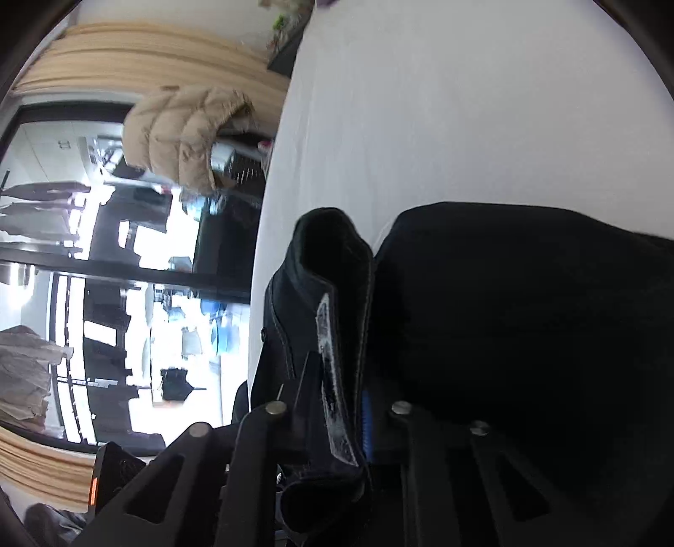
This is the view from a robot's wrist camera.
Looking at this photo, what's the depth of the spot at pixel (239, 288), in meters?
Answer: About 1.17 m.
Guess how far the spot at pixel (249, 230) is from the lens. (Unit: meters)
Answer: About 1.65 m.
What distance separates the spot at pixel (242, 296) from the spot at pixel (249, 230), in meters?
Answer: About 0.62 m.
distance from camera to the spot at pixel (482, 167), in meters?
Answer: About 0.14 m.
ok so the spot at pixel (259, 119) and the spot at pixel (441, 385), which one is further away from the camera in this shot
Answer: The spot at pixel (259, 119).
